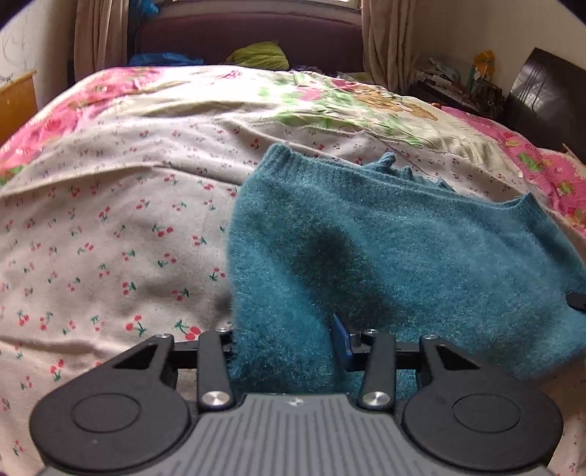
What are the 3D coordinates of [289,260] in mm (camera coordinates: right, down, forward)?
(-4, 3, 171)

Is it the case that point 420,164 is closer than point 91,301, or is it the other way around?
point 91,301

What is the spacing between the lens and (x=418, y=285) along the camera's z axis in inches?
7.14

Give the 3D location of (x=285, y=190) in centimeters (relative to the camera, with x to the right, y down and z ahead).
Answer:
(-0.7, -4.8, 20.3)

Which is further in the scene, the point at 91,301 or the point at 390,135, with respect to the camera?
the point at 390,135

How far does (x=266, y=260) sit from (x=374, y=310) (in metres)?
0.07

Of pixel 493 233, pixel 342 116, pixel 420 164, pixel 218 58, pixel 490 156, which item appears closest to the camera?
pixel 493 233

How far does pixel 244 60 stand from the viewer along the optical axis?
1.35 meters

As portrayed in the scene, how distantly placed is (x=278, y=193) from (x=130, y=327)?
0.466ft

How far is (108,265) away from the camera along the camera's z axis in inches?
6.90

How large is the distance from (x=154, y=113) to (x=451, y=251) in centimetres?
46.1

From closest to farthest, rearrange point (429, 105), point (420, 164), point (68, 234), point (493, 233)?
point (68, 234), point (493, 233), point (420, 164), point (429, 105)

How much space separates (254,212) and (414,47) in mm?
1982

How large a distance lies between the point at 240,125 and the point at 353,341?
0.35 meters

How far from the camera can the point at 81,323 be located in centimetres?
14.3

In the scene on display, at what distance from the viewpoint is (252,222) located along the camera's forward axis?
18.0 centimetres

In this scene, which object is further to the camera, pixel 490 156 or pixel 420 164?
pixel 490 156

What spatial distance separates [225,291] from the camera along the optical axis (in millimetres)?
183

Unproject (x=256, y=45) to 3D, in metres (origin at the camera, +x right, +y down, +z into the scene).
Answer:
(-0.251, -1.334, 1.354)

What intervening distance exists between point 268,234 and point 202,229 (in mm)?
69

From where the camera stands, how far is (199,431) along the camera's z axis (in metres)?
0.05

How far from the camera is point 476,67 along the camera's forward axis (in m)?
1.14

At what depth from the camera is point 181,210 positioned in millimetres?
219
